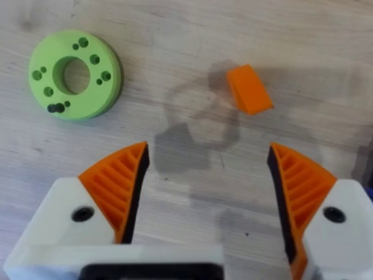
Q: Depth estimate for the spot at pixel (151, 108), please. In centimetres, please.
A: roughly 30.6 centimetres
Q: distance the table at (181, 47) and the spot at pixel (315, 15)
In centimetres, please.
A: roughly 13.9 centimetres
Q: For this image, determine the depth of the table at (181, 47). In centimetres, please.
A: roughly 29.2 centimetres
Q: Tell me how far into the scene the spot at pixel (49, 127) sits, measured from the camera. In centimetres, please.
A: roughly 31.6 centimetres
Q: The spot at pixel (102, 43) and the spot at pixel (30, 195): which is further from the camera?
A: the spot at pixel (30, 195)
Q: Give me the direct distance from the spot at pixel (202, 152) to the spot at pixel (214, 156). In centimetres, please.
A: roughly 1.4 centimetres
